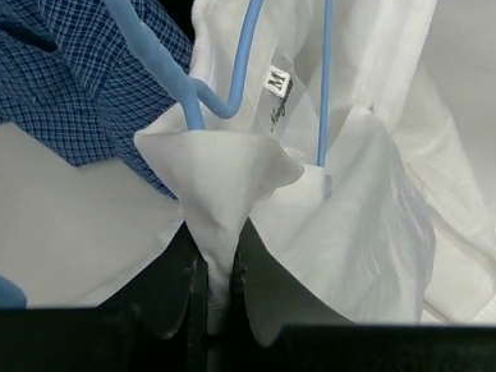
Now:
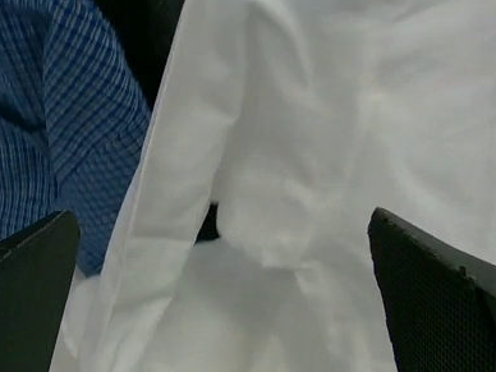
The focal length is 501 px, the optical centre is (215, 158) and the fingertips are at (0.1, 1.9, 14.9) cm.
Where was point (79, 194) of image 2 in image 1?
[115, 108]
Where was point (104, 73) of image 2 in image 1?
out of view
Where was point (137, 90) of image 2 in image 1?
out of view
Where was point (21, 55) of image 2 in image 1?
out of view
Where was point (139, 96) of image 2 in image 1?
out of view
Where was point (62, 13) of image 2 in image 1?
out of view
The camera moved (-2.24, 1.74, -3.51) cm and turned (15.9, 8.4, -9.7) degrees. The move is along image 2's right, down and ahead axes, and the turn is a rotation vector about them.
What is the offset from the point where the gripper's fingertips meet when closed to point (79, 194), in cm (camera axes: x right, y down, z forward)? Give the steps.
In image 1: (115, 108)
Lens distortion: small
Corrected for the turn = (115, 108) rotated by (-15.9, -8.4, 9.7) degrees = (33, 225)
Shift in x = 33 - 79 = -46 px
Pixels from centre = 33 - 215 = -182 px
Depth = (focal length × move right - pixels from centre × move ahead) / shift = (501 × (-2.24) - (-182) × (-3.51)) / (-46) = (-1122.24 - 638.82) / (-46) = -1761.06 / (-46) = 38.3 cm
Right of the camera = (x - centre x) × depth / focal length = (79 - 215) × 38.3 / 501 = -10.4 cm
Down from the camera = (y - centre y) × depth / focal length = (194 - 158) × 38.3 / 501 = 2.8 cm
From the fingertips = (right, down, depth) - fingertips = (-10.4, 2.8, 38.3) - (0.1, 1.9, 14.9) = (-10.5, 0.9, 23.4) cm
If I closed now, would that point be between the fingertips? no
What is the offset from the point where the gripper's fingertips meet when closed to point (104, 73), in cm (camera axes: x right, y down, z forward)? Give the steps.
In image 1: out of view, so can't triangulate
Estimated depth ≈ 28.5 cm
Right of the camera = (x - centre x) × depth / focal length = (104 - 215) × 28.5 / 501 = -6.3 cm
Down from the camera = (y - centre y) × depth / focal length = (73 - 158) × 28.5 / 501 = -4.8 cm
From the fingertips = (right, down, depth) - fingertips = (-6.3, -4.8, 28.5) - (0.1, 1.9, 14.9) = (-6.4, -6.7, 13.6) cm
If I closed now, would that point be between the fingertips? no
